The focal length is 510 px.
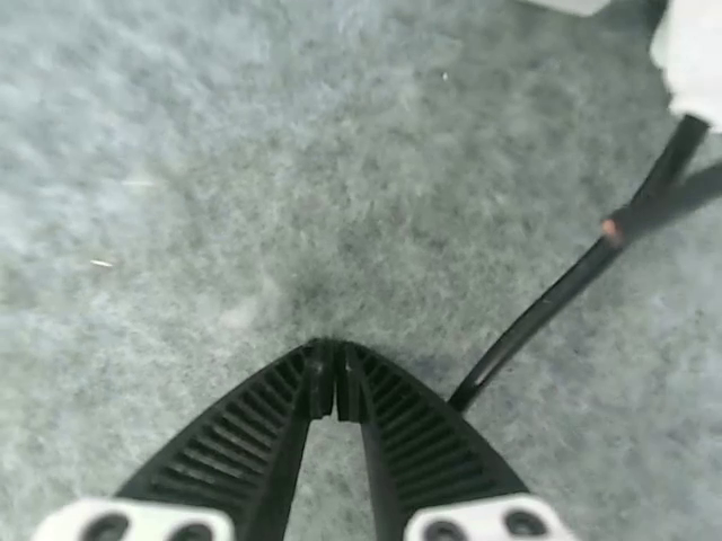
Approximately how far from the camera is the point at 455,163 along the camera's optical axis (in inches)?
4.34

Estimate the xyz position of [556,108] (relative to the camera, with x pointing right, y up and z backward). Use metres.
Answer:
(0.039, 0.034, -0.107)

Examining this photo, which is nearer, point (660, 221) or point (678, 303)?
point (660, 221)

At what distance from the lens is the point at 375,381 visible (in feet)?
0.36

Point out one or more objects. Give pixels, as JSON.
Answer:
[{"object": "black cord", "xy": [552, 306]}]

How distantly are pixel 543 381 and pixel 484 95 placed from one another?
2.62 inches

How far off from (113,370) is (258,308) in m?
0.04

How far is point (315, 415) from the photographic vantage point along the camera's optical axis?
11.2 centimetres

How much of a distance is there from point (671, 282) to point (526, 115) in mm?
50

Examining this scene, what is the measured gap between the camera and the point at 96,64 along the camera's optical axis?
10.7 centimetres

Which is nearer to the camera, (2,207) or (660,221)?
(660,221)

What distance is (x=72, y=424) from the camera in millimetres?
126

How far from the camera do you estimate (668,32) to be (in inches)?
3.73

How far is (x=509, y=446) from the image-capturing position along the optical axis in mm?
124

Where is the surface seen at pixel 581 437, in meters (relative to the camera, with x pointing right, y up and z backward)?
(0.050, -0.040, -0.123)

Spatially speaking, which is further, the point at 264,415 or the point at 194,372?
the point at 194,372

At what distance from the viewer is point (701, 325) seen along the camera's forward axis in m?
0.12
